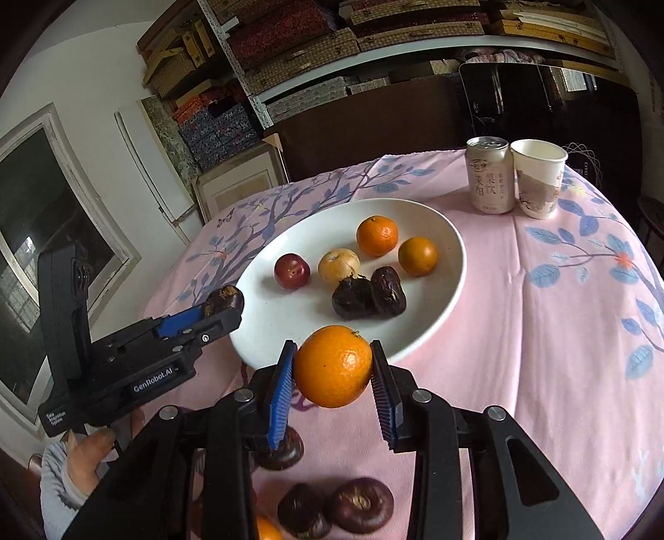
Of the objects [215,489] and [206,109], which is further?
[206,109]

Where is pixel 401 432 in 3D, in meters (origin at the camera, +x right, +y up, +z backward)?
(0.019, -0.043, -0.063)

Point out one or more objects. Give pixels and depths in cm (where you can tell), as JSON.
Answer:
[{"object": "orange", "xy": [266, 530]}, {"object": "drink can", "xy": [488, 175], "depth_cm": 23.7}, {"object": "paper cup", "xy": [538, 183], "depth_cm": 19.9}]

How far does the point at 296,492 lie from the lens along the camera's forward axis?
0.126 metres

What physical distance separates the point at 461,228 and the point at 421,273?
102 millimetres

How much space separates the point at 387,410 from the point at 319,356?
0.035 m

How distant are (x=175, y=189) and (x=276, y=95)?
0.815 m

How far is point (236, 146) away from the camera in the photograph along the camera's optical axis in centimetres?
121.4

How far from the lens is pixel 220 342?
287 millimetres

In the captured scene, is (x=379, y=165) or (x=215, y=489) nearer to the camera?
(x=215, y=489)

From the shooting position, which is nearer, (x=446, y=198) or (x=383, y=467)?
(x=383, y=467)

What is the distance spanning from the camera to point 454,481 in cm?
3.9

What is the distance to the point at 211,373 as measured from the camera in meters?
0.256

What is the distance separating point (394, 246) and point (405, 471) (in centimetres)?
21.5

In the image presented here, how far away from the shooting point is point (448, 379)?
0.547 ft

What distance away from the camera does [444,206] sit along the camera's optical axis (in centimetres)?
31.7

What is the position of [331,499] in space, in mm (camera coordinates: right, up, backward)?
(-1, -129, -113)

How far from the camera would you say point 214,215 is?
4.436 feet
